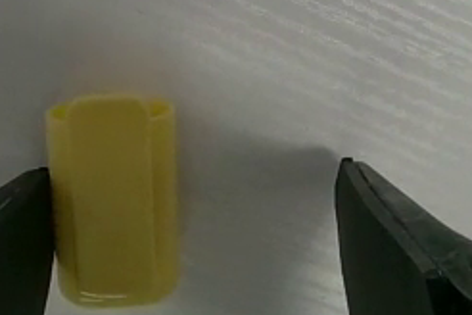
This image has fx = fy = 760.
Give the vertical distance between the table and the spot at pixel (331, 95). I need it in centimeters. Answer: 0.0
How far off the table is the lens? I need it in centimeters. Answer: 14.2
